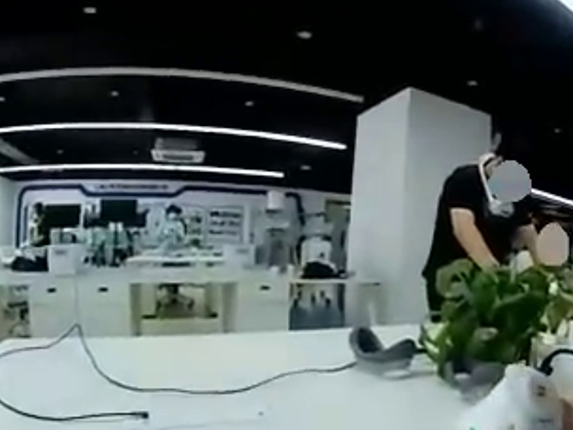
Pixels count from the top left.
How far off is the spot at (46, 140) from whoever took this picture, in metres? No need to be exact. That's 4.47 m.
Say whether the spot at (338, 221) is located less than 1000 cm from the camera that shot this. yes
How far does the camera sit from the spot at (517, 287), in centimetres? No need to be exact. About 73 cm.
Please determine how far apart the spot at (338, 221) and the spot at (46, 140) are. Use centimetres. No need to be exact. approx 397 cm
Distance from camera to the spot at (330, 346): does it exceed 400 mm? yes
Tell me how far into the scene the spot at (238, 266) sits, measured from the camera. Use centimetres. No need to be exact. Depth: 331 cm.
